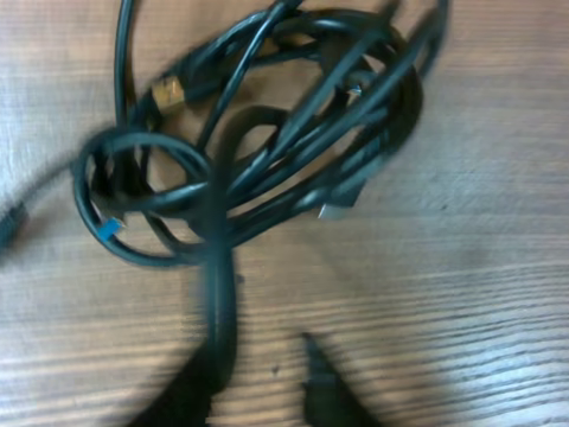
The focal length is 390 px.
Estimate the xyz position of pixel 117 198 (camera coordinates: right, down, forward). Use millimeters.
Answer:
(-81, -7, 182)

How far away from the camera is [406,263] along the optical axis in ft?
0.767

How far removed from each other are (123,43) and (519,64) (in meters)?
0.223

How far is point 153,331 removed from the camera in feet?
0.678

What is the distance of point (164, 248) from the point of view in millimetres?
202

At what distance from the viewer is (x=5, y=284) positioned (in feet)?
0.613

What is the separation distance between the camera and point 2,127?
17.8 cm

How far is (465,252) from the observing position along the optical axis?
0.242 metres

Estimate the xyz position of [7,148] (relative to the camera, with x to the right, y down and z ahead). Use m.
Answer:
(-0.135, -0.031, 0.179)

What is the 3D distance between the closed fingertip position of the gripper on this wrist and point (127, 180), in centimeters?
12.4

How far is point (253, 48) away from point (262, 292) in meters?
0.129

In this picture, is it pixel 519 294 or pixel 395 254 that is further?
pixel 519 294

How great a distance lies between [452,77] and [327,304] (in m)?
0.149

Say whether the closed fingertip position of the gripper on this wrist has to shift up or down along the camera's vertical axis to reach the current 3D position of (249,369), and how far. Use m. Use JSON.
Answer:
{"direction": "down", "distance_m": 0.056}

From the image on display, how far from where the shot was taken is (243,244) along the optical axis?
211 millimetres

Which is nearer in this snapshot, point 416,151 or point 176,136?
point 176,136

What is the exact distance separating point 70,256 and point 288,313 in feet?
0.399

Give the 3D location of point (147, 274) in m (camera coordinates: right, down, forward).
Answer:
(-0.073, 0.033, 0.202)

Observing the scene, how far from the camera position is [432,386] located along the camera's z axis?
9.85 inches

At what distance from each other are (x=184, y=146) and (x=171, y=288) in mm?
77

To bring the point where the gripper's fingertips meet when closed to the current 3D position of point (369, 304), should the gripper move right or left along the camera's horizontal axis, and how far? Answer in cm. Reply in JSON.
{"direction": "right", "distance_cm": 5.6}

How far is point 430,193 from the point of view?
0.758ft

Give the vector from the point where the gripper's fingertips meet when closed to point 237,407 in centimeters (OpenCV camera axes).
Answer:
(-2.2, 8.0, 12.8)

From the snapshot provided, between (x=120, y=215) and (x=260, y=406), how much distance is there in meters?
0.137

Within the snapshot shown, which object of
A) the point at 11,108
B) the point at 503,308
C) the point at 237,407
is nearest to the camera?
the point at 11,108

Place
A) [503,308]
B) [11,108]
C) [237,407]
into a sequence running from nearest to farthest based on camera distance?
[11,108], [237,407], [503,308]

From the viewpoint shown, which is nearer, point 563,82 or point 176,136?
point 176,136
